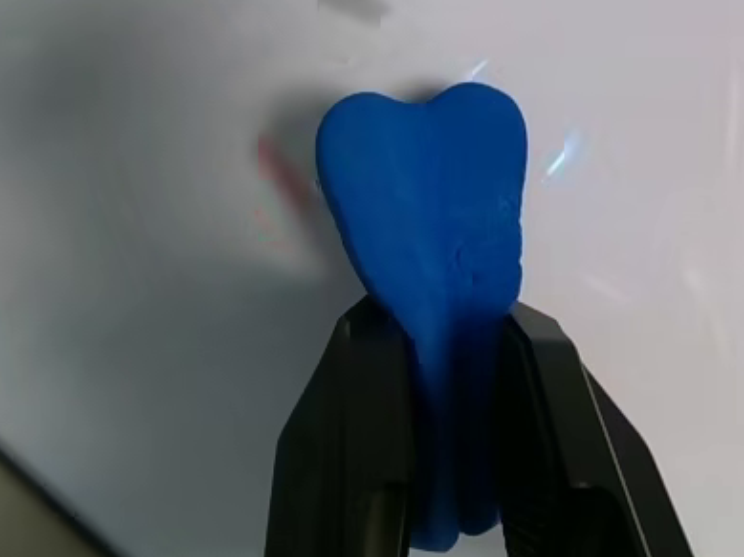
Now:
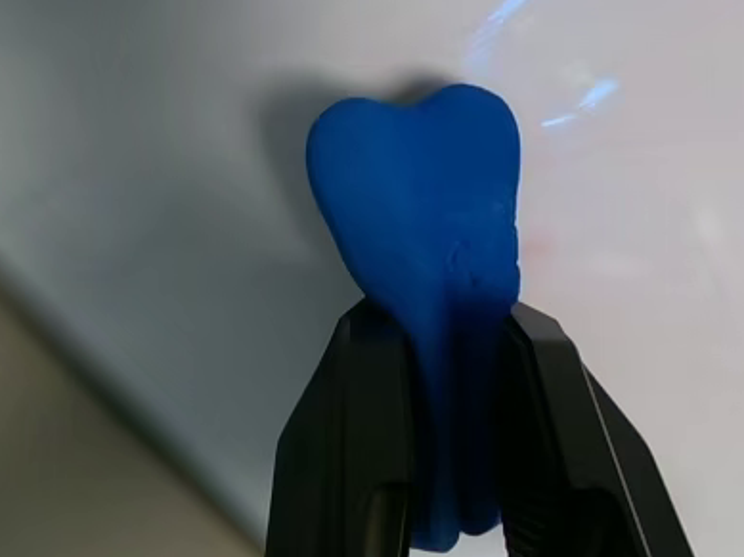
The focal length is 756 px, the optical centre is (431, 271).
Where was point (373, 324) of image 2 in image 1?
on the gripper
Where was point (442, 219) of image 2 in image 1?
moved
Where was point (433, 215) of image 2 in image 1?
moved
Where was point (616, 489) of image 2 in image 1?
on the gripper
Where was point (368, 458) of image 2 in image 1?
on the gripper
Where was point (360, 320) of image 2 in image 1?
on the gripper
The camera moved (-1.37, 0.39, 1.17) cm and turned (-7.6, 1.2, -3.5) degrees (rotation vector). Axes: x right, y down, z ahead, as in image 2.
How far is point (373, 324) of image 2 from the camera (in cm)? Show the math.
Same point in image 1: it moves with the camera, so can't triangulate
Depth by eye ≈ 11.3 cm
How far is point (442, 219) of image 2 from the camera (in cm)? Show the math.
Same point in image 1: it moved, so can't triangulate
Depth by eye ≈ 12.0 cm
